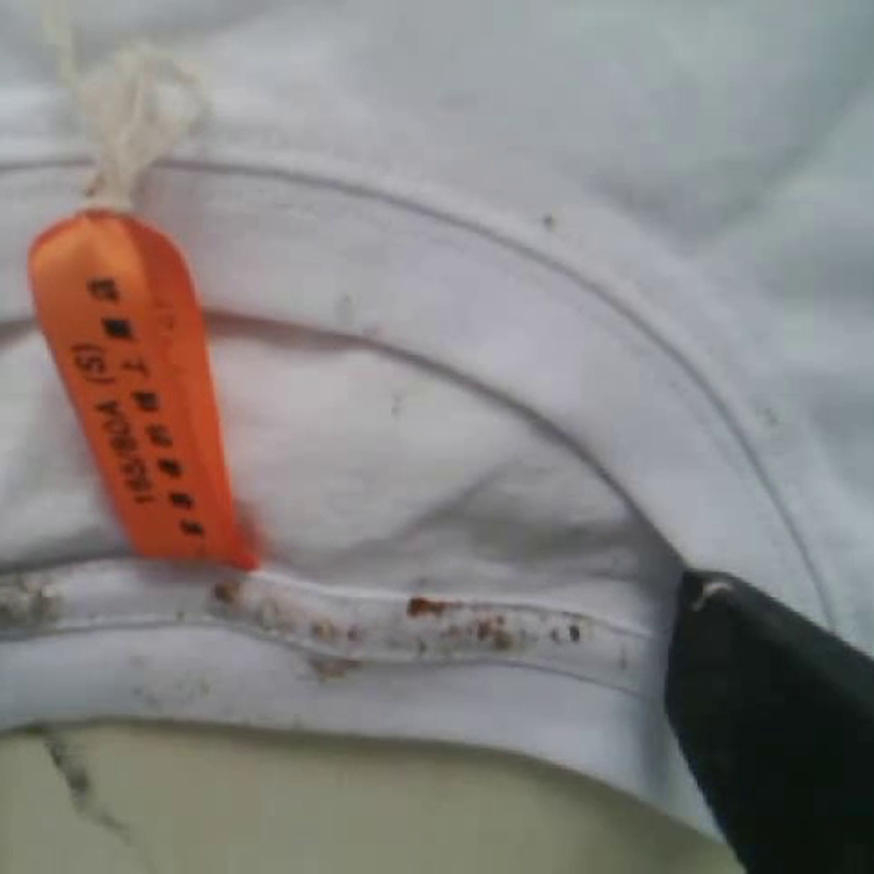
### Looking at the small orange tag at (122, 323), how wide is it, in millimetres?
16

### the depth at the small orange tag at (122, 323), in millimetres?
96

